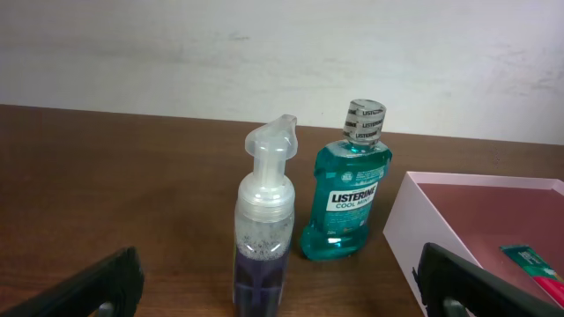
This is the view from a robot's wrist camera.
Operator: Identify whether the toothpaste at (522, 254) is left or right of the gripper in the image.
Robot: Right
Operator: How far laterally do the gripper fingers have to travel to be aligned with the teal mouthwash bottle?
Robot: 6.1cm right
Operator: The box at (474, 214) left of the gripper?
Robot: No
Operator: Would moving the gripper 8cm in its pointing direction leave it still before the toothpaste?
Robot: Yes
Operator: How much more must the gripper move forward for its fingers to be level with the box?
Robot: 21.3cm
